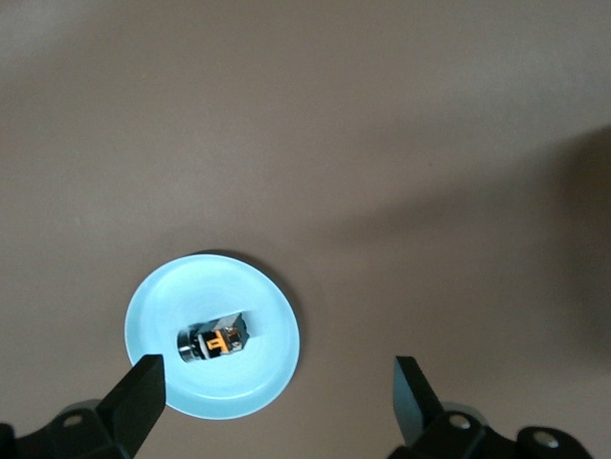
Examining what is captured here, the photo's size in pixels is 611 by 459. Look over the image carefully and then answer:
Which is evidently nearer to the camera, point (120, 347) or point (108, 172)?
point (108, 172)

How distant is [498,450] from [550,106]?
1.197 feet

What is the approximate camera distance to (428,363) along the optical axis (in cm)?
41.8

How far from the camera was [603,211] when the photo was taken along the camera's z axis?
38.1 cm

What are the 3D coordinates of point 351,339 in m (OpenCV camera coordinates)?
(0.050, 0.119, 0.417)

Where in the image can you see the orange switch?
[217,339]

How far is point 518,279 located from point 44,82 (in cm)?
51.5

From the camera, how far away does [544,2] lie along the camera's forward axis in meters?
0.349

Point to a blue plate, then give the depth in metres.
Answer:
(271,373), 0.419 metres

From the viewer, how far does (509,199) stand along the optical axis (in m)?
0.383

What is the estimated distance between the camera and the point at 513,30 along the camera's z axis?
0.355 metres

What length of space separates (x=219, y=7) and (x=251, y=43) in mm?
44

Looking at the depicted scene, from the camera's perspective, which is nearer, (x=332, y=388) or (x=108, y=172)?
(x=108, y=172)

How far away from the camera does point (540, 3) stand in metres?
0.349

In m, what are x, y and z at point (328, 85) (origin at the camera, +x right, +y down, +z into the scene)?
(0.022, -0.137, 0.370)

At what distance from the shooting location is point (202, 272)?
1.321 ft

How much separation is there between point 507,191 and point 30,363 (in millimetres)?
549

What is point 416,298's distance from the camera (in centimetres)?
40.6
